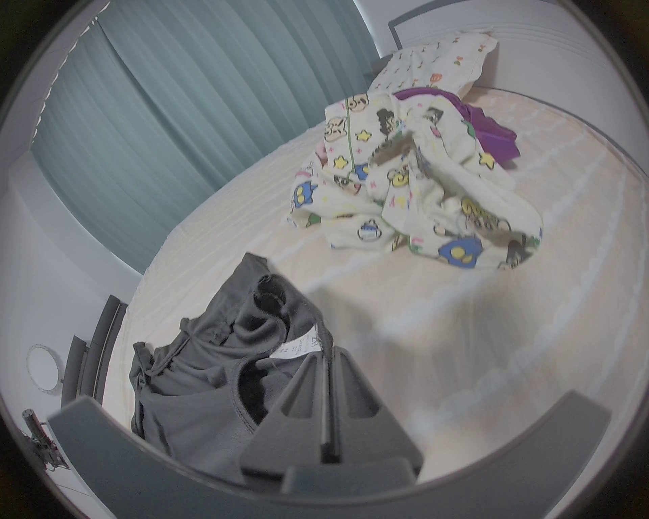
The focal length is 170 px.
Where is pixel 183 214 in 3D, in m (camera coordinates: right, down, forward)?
(-1.332, -0.426, 1.359)

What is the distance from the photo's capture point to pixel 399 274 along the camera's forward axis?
159 mm

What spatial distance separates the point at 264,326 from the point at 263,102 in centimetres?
144.9

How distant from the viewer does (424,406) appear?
0.09 meters

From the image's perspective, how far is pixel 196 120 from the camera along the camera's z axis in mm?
874

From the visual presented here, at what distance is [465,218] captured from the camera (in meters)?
0.12

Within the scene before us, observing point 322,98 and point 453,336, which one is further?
point 322,98

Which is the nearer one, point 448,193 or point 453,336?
point 453,336

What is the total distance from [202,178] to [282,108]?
826mm

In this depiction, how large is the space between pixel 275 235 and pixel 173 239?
0.98 meters

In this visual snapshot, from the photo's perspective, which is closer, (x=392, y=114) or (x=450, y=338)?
(x=450, y=338)

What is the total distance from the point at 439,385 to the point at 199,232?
2.510ft

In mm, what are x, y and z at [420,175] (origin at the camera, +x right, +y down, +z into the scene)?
(88, -76, 138)

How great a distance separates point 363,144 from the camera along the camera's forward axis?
21.2 cm

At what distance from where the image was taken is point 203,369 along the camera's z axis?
0.571 feet

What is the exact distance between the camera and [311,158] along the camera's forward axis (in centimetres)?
26.0

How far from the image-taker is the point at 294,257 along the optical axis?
24.0 centimetres

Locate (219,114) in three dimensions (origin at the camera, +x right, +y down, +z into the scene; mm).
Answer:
(-748, -1038, 902)

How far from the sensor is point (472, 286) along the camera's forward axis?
0.12 metres

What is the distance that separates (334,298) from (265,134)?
55.67 inches

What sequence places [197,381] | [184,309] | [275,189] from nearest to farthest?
1. [197,381]
2. [184,309]
3. [275,189]

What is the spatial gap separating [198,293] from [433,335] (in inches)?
15.68

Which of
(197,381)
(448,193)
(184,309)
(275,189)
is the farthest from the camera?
(275,189)
